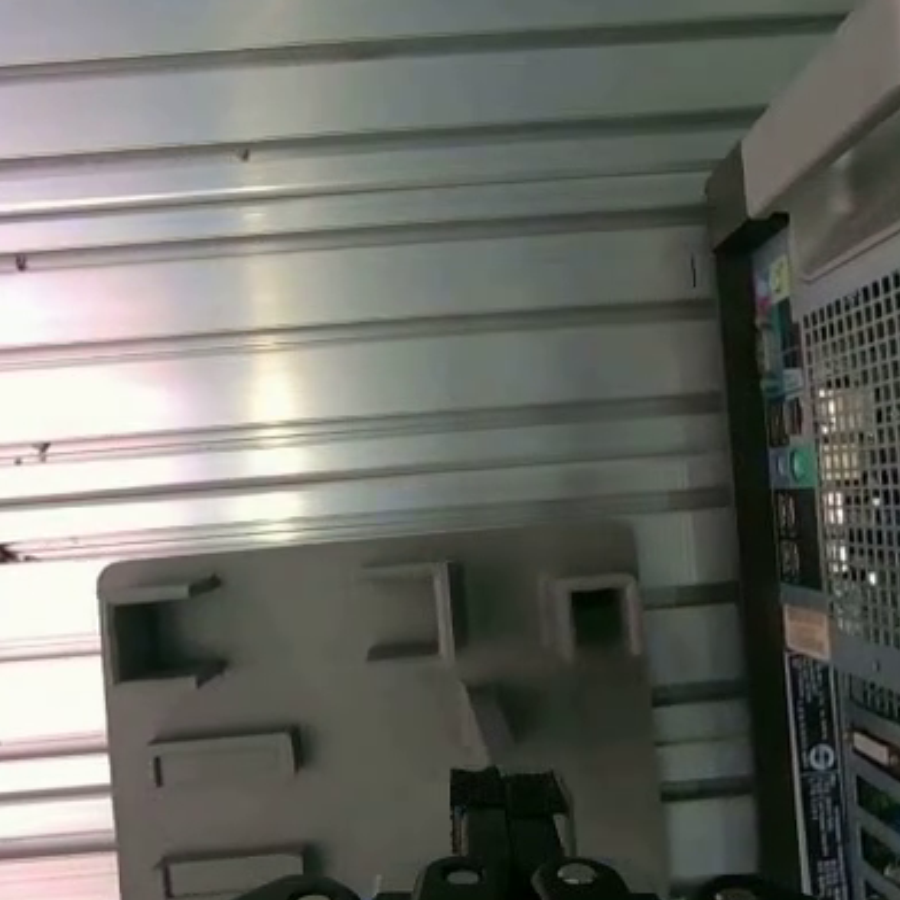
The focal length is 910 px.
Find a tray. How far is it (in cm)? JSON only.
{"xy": [334, 683], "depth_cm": 36.2}
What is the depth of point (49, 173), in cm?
37.7
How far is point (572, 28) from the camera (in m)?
0.38
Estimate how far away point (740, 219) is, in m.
0.33
